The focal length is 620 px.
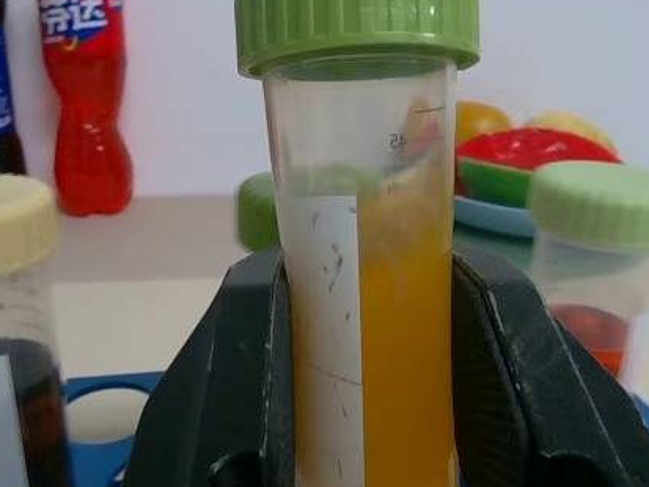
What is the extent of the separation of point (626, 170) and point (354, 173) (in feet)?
0.339

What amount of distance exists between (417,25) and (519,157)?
17.15 inches

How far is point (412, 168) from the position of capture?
0.263 ft

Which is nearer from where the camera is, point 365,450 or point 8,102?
point 365,450

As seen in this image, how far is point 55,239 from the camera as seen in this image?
5.18 inches

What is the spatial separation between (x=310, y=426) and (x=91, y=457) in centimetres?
9.7

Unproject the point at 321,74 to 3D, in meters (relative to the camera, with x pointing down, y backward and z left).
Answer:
(-0.021, -0.078, 0.000)

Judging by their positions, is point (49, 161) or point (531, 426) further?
point (49, 161)

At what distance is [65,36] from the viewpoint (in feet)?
1.456

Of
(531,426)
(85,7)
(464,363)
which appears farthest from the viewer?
(85,7)

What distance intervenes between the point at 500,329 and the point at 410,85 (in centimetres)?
3.2

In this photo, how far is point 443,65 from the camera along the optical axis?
0.265ft

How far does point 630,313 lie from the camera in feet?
0.493

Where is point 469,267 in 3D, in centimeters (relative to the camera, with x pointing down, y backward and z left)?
(0.3, -8.6, -2.0)

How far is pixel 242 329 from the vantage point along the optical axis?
0.073 m

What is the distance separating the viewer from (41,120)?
501mm

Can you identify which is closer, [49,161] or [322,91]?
[322,91]

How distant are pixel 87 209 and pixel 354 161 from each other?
455 millimetres

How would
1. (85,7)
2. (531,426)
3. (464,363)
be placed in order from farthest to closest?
(85,7)
(464,363)
(531,426)

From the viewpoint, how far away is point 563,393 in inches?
2.55

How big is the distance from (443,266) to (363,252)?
0.012 meters

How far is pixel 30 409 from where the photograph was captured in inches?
5.24

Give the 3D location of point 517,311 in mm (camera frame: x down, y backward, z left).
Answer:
(8, -76, -23)
